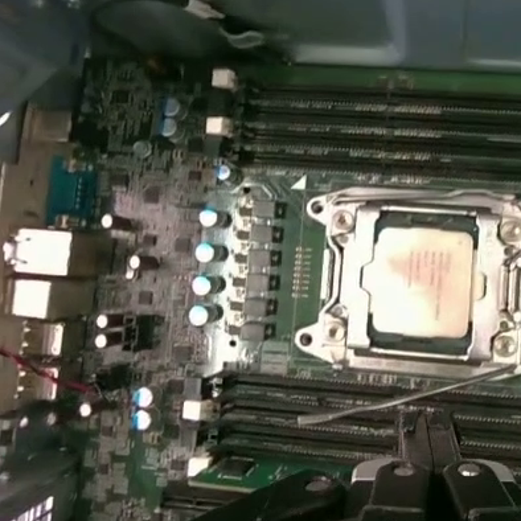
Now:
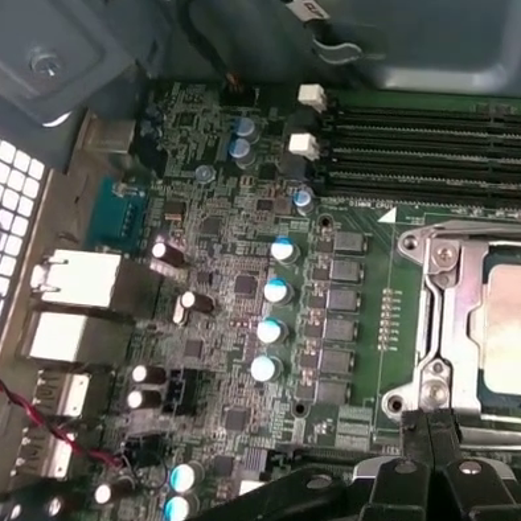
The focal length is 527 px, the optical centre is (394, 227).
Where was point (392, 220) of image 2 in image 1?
[302, 187]
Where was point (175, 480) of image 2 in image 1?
[138, 399]
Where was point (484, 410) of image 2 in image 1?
[373, 345]
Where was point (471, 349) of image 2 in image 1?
[363, 297]
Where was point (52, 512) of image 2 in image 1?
[49, 423]
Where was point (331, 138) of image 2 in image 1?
[243, 118]
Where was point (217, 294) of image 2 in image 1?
[161, 253]
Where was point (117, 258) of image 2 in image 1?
[69, 235]
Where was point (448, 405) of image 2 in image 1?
[344, 342]
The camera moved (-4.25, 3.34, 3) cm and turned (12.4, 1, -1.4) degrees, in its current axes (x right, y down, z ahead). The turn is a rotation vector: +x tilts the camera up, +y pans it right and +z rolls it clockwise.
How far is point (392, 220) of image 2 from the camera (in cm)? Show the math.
Match in image 1: (302, 187)
Lens distortion: small
With the camera's turn undone = (302, 187) rotated by (-12.4, -1, 1.4) degrees = (291, 299)
Shift in x = 291 - 392 = -101 px
Pixels from centre = 291 - 394 = -103 px
Depth = (focal length · move right - pixels from centre · move ahead) / shift = (527 · (-4.25) - (-103) · 3) / (-101) = (-2239.75 - (-309)) / (-101) = -1930.75 / (-101) = 19.1 cm
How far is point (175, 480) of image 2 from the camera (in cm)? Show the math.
Match in image 1: (138, 399)
Lens distortion: small
With the camera's turn undone = (138, 399) rotated by (-12.4, -1, 1.4) degrees = (93, 532)
Shift in x = 93 - 175 = -82 px
Pixels from centre = 93 - 394 = -301 px
Depth = (focal length · move right - pixels from centre · move ahead) / shift = (527 · (-4.25) - (-301) · 3) / (-82) = (-2239.75 - (-903)) / (-82) = -1336.75 / (-82) = 16.3 cm
